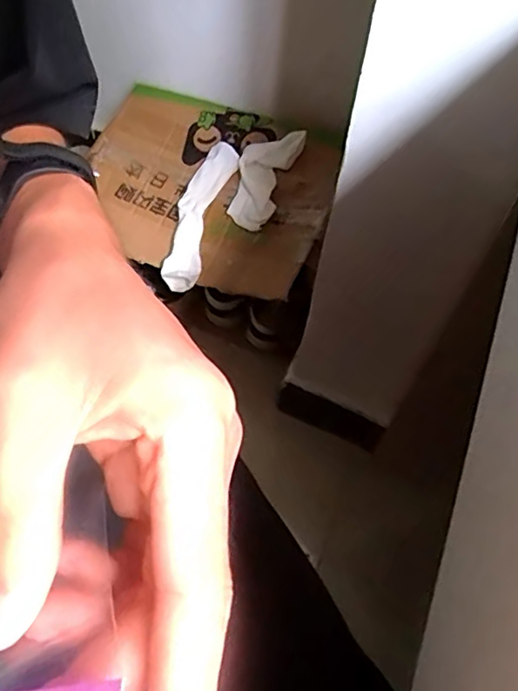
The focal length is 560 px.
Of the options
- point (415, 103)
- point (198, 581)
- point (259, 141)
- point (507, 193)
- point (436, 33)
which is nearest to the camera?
point (198, 581)

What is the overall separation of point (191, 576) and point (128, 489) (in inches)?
2.27

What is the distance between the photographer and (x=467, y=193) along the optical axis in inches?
26.08

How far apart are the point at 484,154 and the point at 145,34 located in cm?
79.4

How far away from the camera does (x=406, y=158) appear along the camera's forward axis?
67.4cm

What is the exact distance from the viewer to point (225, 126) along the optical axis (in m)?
0.94

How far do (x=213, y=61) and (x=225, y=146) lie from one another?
0.821 ft

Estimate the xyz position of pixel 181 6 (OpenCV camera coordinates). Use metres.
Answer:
(-0.146, -0.648, 0.983)

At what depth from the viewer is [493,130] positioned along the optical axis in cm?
56.1

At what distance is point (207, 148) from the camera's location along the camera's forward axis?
930mm

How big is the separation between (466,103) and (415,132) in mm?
66

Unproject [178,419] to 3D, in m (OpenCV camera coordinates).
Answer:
(-0.020, 0.017, 0.136)

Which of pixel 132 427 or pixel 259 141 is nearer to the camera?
pixel 132 427

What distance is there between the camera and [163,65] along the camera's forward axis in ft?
3.58

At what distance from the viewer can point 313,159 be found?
0.89m

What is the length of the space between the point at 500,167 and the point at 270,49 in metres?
0.55

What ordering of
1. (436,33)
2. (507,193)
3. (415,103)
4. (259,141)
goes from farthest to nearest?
(259,141) > (507,193) > (415,103) > (436,33)

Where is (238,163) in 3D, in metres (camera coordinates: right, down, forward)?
(-0.035, -0.306, 0.903)

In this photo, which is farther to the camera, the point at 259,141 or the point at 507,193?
the point at 259,141

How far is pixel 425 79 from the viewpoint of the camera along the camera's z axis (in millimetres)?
517

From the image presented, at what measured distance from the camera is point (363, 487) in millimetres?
964

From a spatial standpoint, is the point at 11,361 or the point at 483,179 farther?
the point at 483,179

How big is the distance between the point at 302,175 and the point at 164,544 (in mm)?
837
